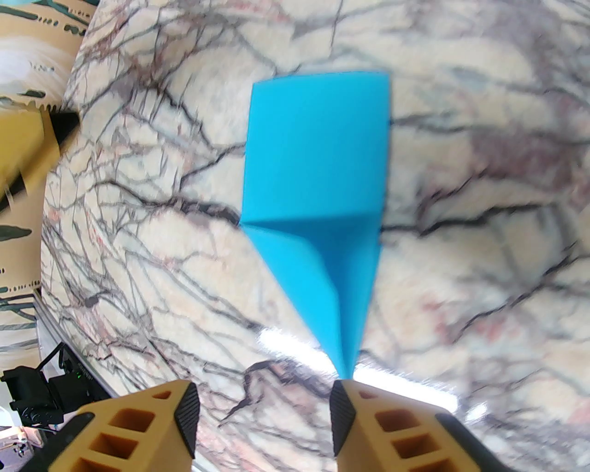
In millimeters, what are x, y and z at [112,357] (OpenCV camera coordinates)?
(-196, 150, 333)

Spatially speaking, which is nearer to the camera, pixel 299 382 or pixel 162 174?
pixel 299 382

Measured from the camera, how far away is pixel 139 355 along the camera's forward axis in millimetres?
296

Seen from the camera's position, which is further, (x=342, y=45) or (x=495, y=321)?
(x=342, y=45)

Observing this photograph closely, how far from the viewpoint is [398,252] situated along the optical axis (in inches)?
6.39

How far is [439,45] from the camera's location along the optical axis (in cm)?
13.8

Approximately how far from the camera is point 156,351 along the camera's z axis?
27.9cm

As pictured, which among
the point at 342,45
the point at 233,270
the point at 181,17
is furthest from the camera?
the point at 181,17

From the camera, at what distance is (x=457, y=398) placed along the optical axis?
13.9 centimetres

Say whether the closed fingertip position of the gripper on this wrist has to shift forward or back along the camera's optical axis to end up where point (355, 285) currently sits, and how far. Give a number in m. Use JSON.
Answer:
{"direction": "forward", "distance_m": 0.085}

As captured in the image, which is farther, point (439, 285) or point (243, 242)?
point (243, 242)

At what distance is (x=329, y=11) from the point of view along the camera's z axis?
175mm

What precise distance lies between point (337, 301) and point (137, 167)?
0.23 meters

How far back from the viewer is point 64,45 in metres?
0.45

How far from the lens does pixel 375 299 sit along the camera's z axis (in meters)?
0.17

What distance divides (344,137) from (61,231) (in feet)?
1.46

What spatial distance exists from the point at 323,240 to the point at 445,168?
85 mm

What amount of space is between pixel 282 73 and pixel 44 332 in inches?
26.70

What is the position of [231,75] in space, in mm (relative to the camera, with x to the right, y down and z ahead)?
(-28, -131, 222)

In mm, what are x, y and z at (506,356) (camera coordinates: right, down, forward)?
(137, 67, 124)

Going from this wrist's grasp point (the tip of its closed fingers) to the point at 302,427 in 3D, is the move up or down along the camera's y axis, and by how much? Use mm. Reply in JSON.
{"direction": "down", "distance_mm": 90}

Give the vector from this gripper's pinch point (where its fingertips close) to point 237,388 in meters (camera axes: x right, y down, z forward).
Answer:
(-0.026, 0.070, 0.136)

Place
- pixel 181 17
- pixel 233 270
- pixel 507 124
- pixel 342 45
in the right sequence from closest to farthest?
1. pixel 507 124
2. pixel 342 45
3. pixel 233 270
4. pixel 181 17

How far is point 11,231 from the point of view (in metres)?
0.48

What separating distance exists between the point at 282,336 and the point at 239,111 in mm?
164

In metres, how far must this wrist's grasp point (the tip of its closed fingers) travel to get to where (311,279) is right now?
0.11

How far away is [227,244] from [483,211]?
0.17m
